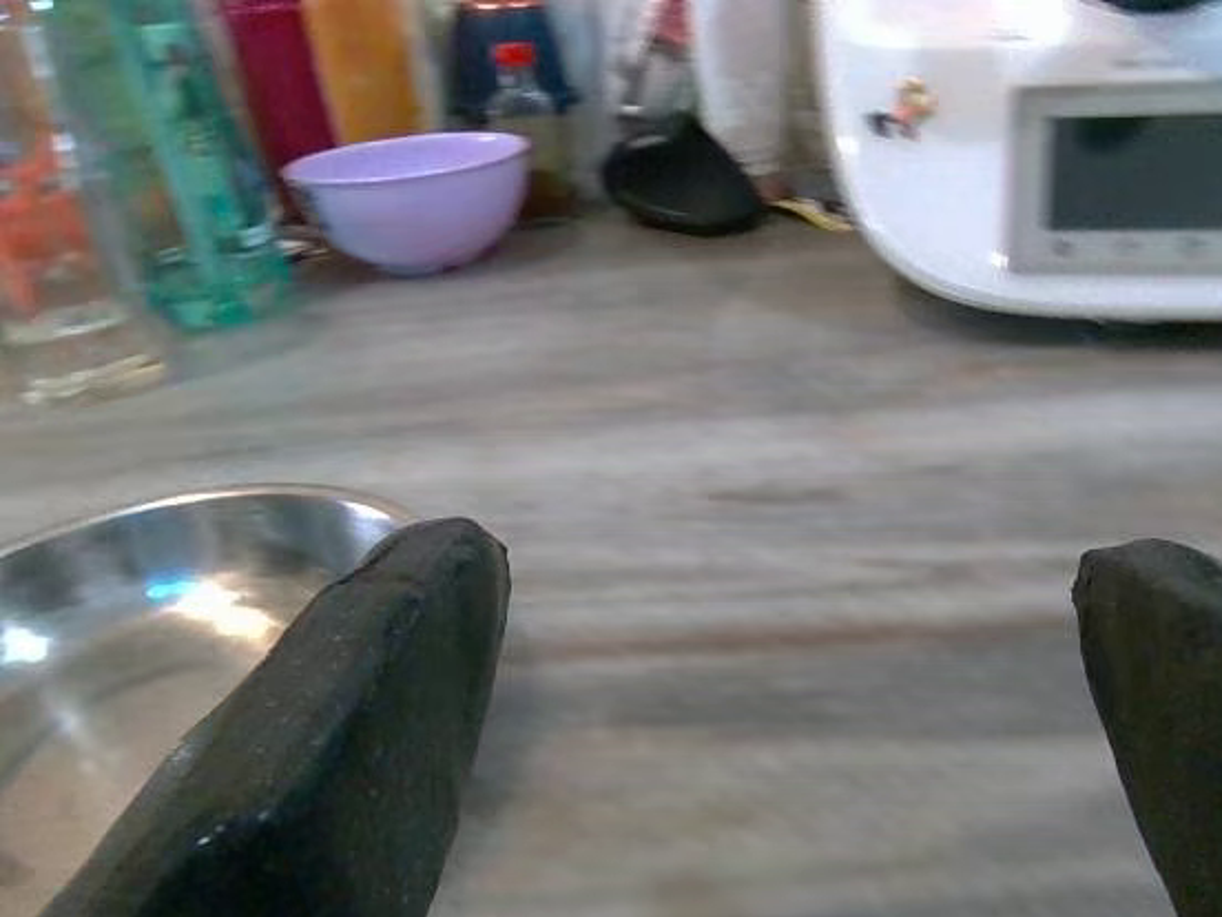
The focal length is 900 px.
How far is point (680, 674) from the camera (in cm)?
21.4
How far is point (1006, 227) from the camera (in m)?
0.363
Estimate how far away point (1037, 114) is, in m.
0.364
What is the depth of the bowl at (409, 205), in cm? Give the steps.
Physical size ≈ 12.3 cm
Opposite edges: (310, 218), (525, 191)
Size in pixels = √((525 − 310)² + (218 − 191)²) = 217 px
Depth = focal length × physical size ÷ size in pixels = 900 × 12.3 ÷ 217 = 51.0 cm
